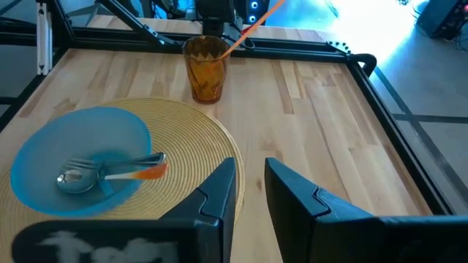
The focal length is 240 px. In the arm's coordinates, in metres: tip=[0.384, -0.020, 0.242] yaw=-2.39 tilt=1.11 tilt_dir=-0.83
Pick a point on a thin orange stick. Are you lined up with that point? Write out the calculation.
Thin orange stick: pixel (232, 47)
Going straight down, the gripper lands: below the picture
Offset right in the picture ~ -0.009 m
Offset up in the picture ~ 0.341 m
Picture right, in the arm's axes = (cos(yaw), sin(yaw)) = (cos(-2.39), sin(-2.39)) = (-0.731, -0.683)
Picture up, in the arm's axes = (-sin(yaw), cos(yaw)) = (0.683, -0.731)
Move = offset right * picture right + offset up * picture up = -0.009 * (-0.731, -0.683) + 0.341 * (0.683, -0.731) = (0.239, -0.243) m
Target = tip + move = (0.384, -0.020) + (0.239, -0.243) = (0.623, -0.263) m
Distance to move = sqrt(0.239**2 + (-0.243)**2) = 0.341 m
Lined up (within 0.02 m)? 0.341 >= 0.02, so no
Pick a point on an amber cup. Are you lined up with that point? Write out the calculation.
Amber cup: pixel (203, 48)
Going straight down, the gripper lands: below the picture
Offset right in the picture ~ -0.064 m
Offset up in the picture ~ 0.365 m
Picture right, in the arm's axes = (cos(yaw), sin(yaw)) = (cos(-2.39), sin(-2.39)) = (-0.731, -0.683)
Picture up, in the arm's axes = (-sin(yaw), cos(yaw)) = (0.683, -0.731)
Move = offset right * picture right + offset up * picture up = -0.064 * (-0.731, -0.683) + 0.365 * (0.683, -0.731) = (0.296, -0.223) m
Target = tip + move = (0.384, -0.020) + (0.296, -0.223) = (0.680, -0.243) m
Distance to move = sqrt(0.296**2 + (-0.223)**2) = 0.371 m
Lined up (within 0.02 m)? 0.371 >= 0.02, so no
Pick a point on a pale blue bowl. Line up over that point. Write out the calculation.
Pale blue bowl: pixel (99, 132)
Going straight down, the gripper lands: below the picture
Offset right in the picture ~ -0.217 m
Offset up in the picture ~ 0.193 m
Picture right, in the arm's axes = (cos(yaw), sin(yaw)) = (cos(-2.39), sin(-2.39)) = (-0.731, -0.683)
Picture up, in the arm's axes = (-sin(yaw), cos(yaw)) = (0.683, -0.731)
Move = offset right * picture right + offset up * picture up = -0.217 * (-0.731, -0.683) + 0.193 * (0.683, -0.731) = (0.290, 0.007) m
Target = tip + move = (0.384, -0.020) + (0.290, 0.007) = (0.674, -0.013) m
Distance to move = sqrt(0.290**2 + 0.007**2) = 0.290 m
Lined up before the move (within 0.02 m)? 0.290 >= 0.02, so no
